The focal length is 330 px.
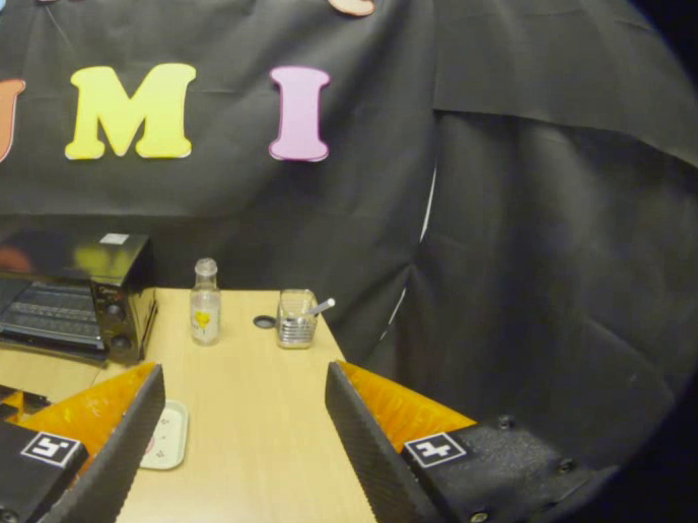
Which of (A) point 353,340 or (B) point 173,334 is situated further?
(A) point 353,340

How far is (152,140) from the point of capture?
66.3 cm

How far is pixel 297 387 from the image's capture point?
53.1 cm

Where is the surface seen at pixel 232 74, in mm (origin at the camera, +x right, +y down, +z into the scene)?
(-264, -560, 682)

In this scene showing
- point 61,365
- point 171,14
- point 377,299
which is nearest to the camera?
point 61,365

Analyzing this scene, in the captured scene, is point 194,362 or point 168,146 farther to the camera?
point 168,146

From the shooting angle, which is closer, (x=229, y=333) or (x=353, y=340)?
(x=229, y=333)

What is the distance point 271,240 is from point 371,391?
0.805m

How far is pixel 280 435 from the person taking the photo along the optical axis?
42.0 cm

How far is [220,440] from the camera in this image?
1.247 ft

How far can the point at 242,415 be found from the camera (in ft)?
1.445

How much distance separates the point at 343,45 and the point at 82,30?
2.462 feet

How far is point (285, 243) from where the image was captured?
0.909 metres

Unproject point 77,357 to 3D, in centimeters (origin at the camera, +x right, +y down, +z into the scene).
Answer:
(-45.9, 21.2, 40.4)

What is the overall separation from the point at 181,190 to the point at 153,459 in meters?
0.715

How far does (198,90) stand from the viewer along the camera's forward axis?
66.3cm

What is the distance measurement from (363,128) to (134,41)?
71.0cm

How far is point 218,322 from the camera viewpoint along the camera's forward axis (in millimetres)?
587

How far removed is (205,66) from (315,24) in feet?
1.166

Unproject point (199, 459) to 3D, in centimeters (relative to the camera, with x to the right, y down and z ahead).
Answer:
(-17.3, 31.8, 33.5)

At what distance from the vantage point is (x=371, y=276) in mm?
1060

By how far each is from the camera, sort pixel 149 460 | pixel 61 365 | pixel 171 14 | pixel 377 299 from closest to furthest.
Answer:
pixel 149 460 < pixel 61 365 < pixel 171 14 < pixel 377 299

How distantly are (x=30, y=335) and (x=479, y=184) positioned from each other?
3.658 feet
